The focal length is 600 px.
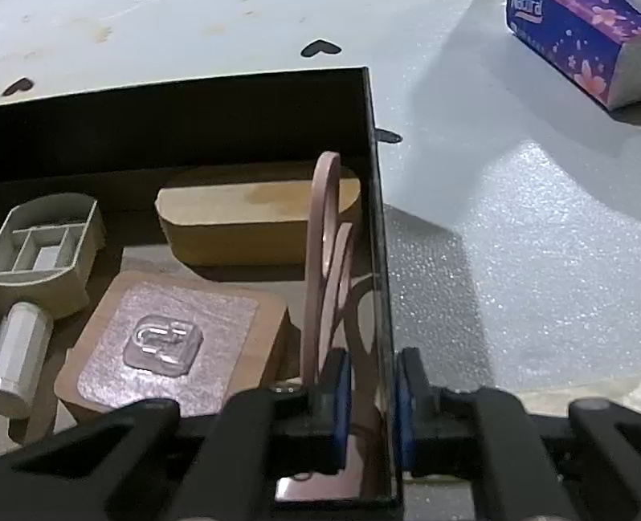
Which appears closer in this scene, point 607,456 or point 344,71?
point 607,456

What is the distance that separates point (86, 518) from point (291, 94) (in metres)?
0.20

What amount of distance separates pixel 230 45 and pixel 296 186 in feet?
0.69

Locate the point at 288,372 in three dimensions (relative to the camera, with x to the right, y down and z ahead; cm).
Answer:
(-1.1, 3.9, 20.9)

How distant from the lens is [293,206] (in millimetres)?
241

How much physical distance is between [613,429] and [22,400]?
0.637 feet

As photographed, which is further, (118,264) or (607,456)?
(118,264)

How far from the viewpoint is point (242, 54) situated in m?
0.40

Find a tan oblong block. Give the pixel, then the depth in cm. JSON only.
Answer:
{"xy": [237, 220], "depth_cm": 23.9}

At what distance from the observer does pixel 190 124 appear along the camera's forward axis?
252 millimetres

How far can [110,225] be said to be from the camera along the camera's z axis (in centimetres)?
28.0

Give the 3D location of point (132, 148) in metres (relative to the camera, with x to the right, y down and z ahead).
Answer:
(-0.087, -0.050, 0.261)

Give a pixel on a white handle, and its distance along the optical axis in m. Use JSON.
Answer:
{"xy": [18, 360], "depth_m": 0.204}

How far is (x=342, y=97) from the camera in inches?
9.37

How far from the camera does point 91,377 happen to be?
201mm

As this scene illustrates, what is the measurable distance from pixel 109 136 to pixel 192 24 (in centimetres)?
23.1

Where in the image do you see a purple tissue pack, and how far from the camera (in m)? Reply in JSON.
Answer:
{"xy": [606, 34], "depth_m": 0.286}

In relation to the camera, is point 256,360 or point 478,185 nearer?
point 256,360

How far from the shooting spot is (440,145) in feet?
1.00

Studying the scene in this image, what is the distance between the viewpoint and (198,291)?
0.22 m
